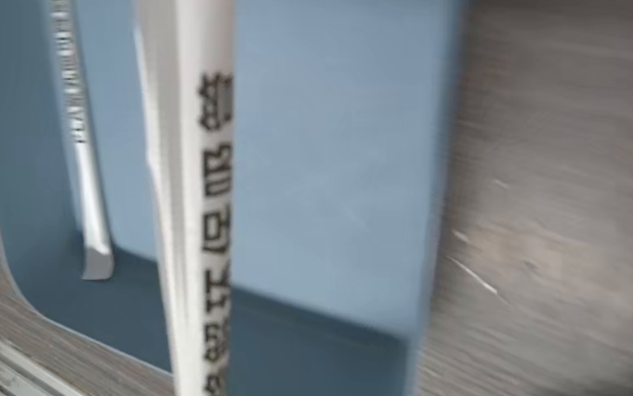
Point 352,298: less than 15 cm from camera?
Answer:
No.
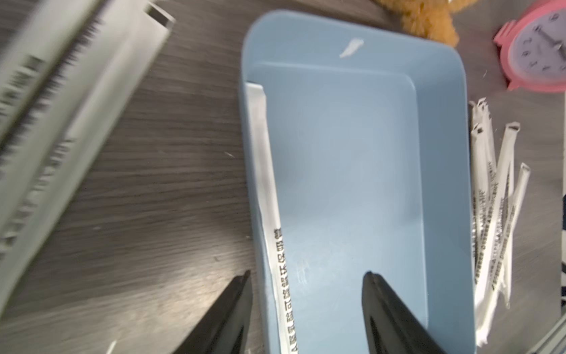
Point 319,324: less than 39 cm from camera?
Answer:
Yes.
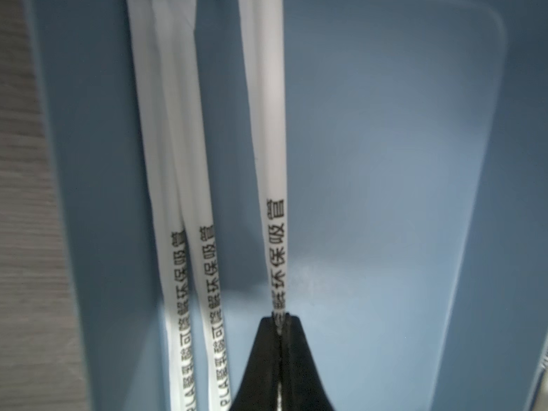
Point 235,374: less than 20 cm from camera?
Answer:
Yes.
